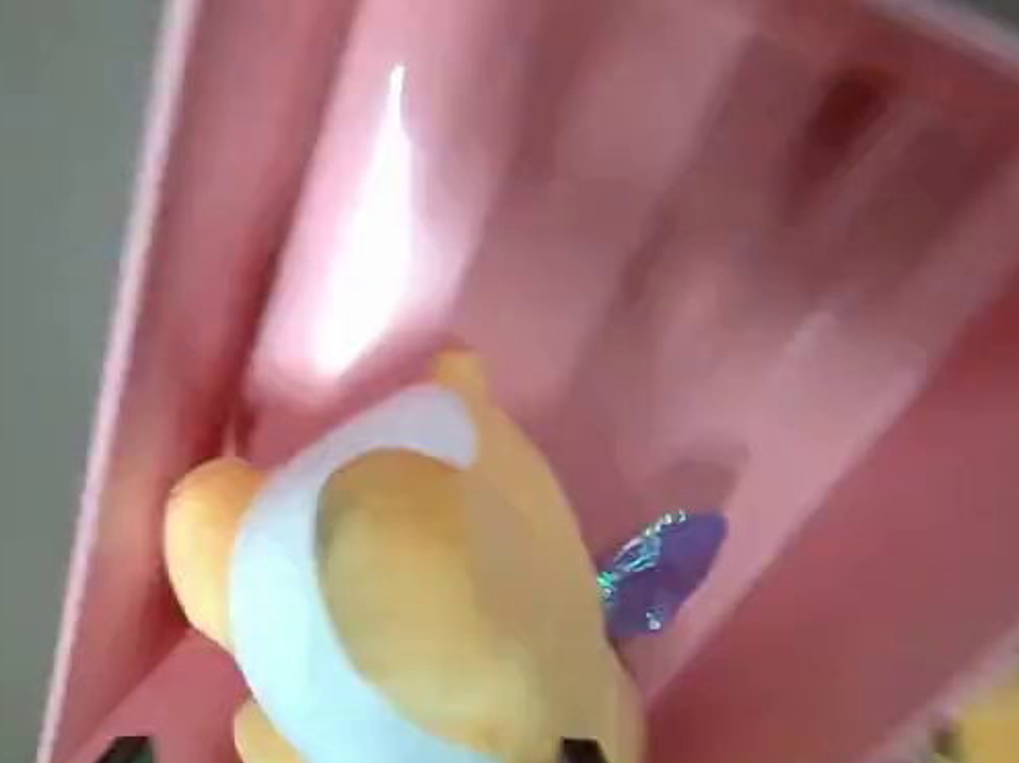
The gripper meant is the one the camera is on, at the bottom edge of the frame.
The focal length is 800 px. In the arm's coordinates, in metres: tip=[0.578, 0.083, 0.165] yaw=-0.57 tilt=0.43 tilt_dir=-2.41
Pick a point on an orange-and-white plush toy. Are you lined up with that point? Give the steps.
Orange-and-white plush toy: pixel (420, 634)
Where the gripper would land: (374, 700)
Error right in the picture ~ 0.009 m
Error up in the picture ~ 0.014 m
Picture right, in the arm's axes = (cos(yaw), sin(yaw)) = (cos(-0.57), sin(-0.57)) = (0.842, -0.540)
Picture up, in the arm's axes = (-sin(yaw), cos(yaw)) = (0.540, 0.842)
Move = error right * picture right + error up * picture up = 0.009 * (0.842, -0.540) + 0.014 * (0.540, 0.842) = (0.015, 0.007) m
Goal = tip + move = (0.578, 0.083) + (0.015, 0.007) = (0.593, 0.090) m
Length of the move = sqrt(0.015**2 + 0.007**2) = 0.017 m
Lined up (within 0.02 m)? 0.017 < 0.02, so yes
